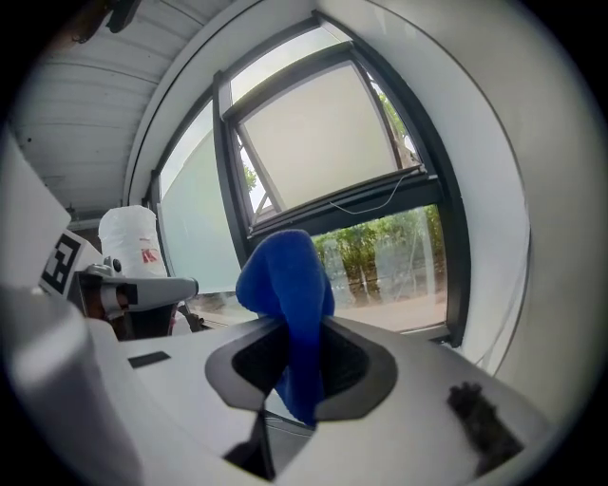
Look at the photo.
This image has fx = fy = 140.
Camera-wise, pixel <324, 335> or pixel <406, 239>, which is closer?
pixel <324, 335>
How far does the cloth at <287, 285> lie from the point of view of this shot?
91 millimetres
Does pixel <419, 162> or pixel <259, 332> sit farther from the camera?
pixel <419, 162>
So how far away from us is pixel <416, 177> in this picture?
383 millimetres
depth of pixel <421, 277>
546 millimetres
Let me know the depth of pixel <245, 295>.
104 millimetres
